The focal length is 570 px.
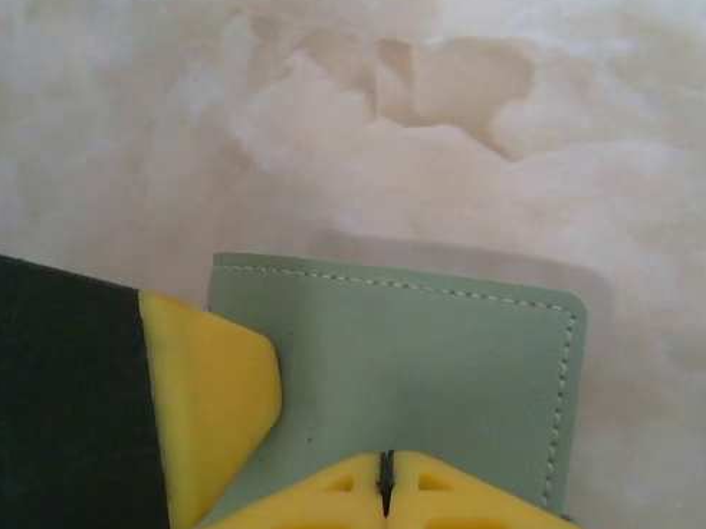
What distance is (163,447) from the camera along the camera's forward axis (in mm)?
79

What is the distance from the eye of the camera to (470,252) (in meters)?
0.124

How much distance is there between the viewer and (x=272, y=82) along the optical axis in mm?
147

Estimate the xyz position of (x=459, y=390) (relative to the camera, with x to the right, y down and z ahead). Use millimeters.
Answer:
(20, 24, 107)

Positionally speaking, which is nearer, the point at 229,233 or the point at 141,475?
the point at 141,475

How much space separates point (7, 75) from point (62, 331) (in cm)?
13.5

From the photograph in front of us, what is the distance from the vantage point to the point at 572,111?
4.87 inches

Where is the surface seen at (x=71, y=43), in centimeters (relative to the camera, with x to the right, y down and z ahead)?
(-8.1, -6.4, 16.8)

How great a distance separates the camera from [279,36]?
149 mm

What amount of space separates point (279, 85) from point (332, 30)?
19 mm

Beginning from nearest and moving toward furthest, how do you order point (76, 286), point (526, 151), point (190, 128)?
point (76, 286) < point (526, 151) < point (190, 128)

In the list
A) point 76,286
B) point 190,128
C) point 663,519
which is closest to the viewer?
point 76,286

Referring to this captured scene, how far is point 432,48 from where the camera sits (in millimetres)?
136

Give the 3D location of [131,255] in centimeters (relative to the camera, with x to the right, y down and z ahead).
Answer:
(-5.6, -0.2, 14.7)

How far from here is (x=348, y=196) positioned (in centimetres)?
13.4

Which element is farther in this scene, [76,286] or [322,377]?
[322,377]

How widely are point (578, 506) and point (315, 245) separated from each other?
7.9 cm

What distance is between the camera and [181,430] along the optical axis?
0.081 m

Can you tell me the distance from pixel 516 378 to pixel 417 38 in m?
0.085

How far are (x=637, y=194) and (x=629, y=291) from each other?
0.021 m

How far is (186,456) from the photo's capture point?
0.265 ft
